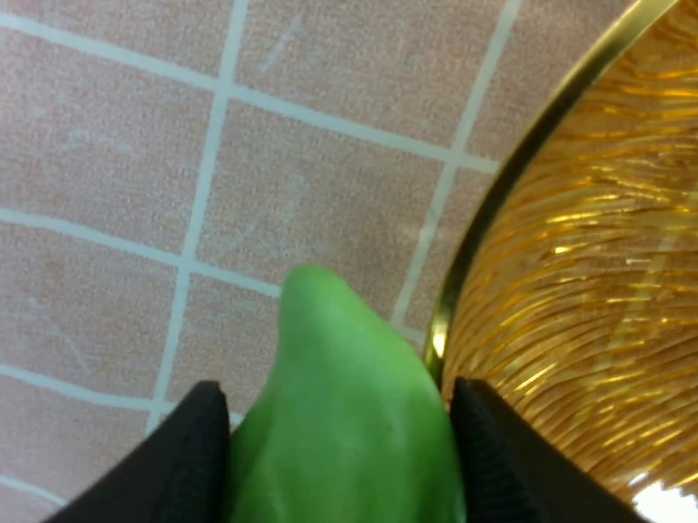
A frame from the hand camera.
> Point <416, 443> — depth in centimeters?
~9.8 centimetres
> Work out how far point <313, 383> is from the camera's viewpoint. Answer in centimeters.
~10.1 centimetres
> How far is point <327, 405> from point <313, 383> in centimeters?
~0.4 centimetres
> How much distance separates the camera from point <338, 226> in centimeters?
~14.2 centimetres
